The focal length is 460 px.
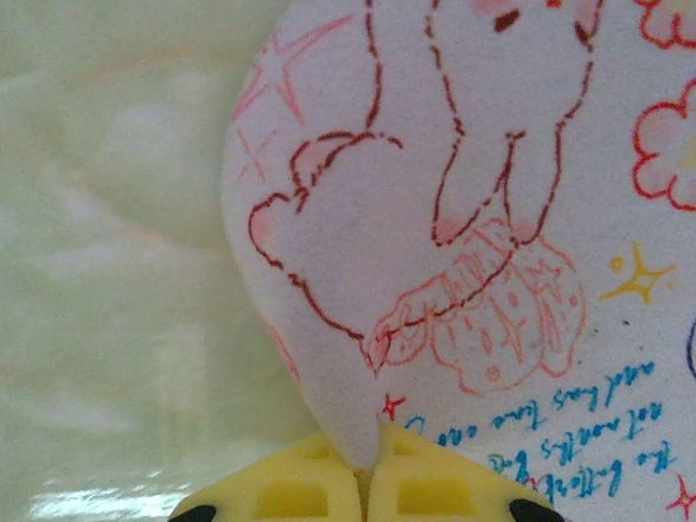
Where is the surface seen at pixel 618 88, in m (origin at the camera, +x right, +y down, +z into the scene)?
(0.046, -0.029, 0.078)

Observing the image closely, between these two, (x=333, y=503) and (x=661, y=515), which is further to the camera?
(x=661, y=515)

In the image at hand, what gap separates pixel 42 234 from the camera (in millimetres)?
82

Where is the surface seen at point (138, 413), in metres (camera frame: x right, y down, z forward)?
(-0.042, 0.030, 0.091)

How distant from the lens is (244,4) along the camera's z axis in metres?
0.076

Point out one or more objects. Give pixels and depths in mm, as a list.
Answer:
- small white coaster (480, 222): 81 mm

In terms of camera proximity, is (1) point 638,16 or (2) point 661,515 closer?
(1) point 638,16

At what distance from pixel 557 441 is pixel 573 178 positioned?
2.08 inches

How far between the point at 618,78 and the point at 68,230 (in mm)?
99

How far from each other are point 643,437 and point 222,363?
0.088 m

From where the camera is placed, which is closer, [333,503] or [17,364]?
[333,503]

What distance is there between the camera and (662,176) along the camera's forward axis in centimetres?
8.2

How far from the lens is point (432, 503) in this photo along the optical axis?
71mm

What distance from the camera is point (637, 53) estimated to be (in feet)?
0.251

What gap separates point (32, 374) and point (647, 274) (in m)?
0.119

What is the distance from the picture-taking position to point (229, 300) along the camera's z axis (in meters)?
0.086

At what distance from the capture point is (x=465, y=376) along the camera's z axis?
0.088 metres

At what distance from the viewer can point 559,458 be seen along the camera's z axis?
0.305 feet
